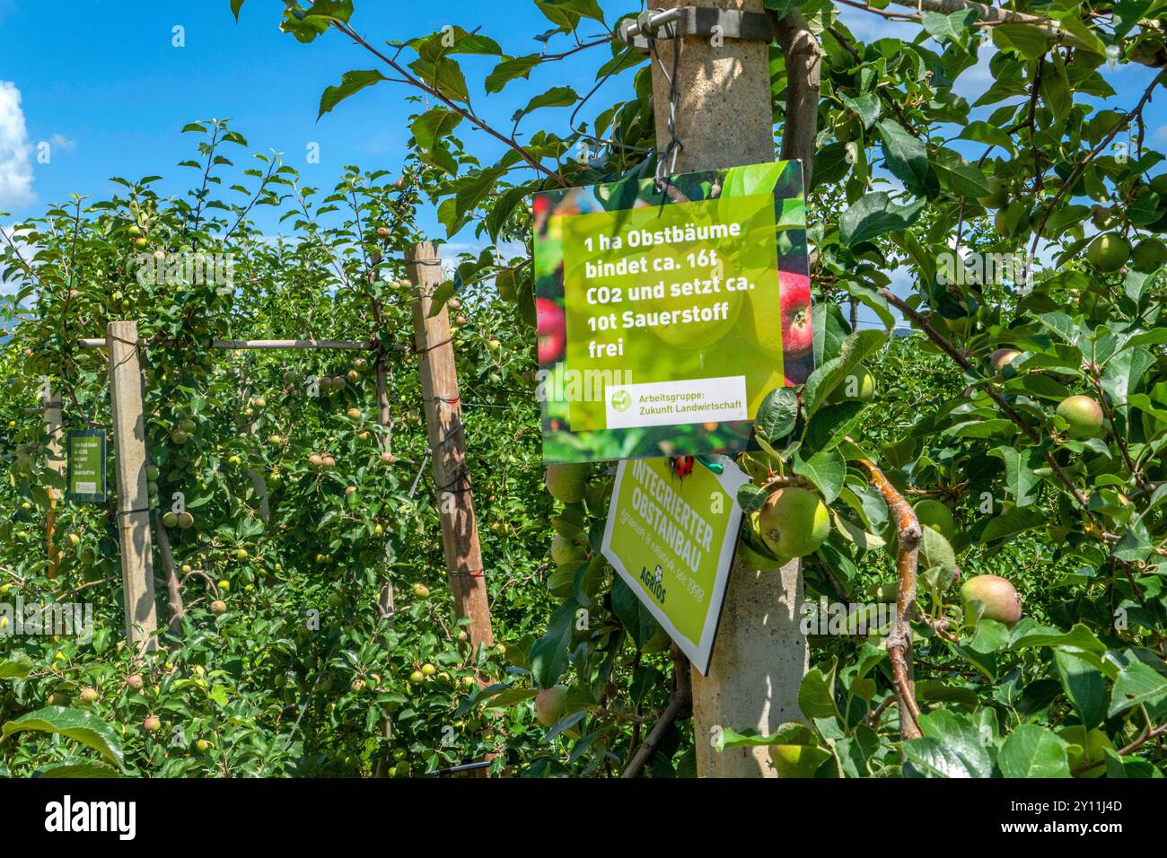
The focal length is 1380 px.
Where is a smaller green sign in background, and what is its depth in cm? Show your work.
Location: (677, 546)
Edge pixels: (663, 459), (703, 674)
Size in pixels = √((703 − 663)² + (674 − 459)²) = 219 px
True size ≈ 19.6 cm
Distance from the camera = focal length × true size / size in pixels = 1380 × 19.6 / 219 = 123.5 cm
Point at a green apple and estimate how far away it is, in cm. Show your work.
Location: (794, 522)
Edge pixels: (758, 523), (829, 520)
Size in pixels = √((829 − 758)² + (523 − 520)²) = 71 px
True size ≈ 5.6 cm
Distance from the camera = focal length × true size / size in pixels = 1380 × 5.6 / 71 = 108.8 cm
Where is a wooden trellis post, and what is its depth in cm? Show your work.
Location: (447, 445)
Edge pixels: (419, 245), (475, 644)
Size in pixels = √((475 − 419)² + (644 − 245)²) = 403 px
True size ≈ 82.1 cm
Distance from the camera = focal length × true size / size in pixels = 1380 × 82.1 / 403 = 281.1 cm
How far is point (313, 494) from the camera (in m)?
3.21
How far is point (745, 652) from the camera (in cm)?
116.8
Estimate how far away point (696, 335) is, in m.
1.14
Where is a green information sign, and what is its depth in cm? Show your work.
Location: (669, 310)
Edge pixels: (549, 460), (788, 161)
Size in pixels = √((788 − 549)² + (460 − 161)²) = 383 px
True size ≈ 31.7 cm
Distance from the camera = focal length × true size / size in pixels = 1380 × 31.7 / 383 = 114.2 cm
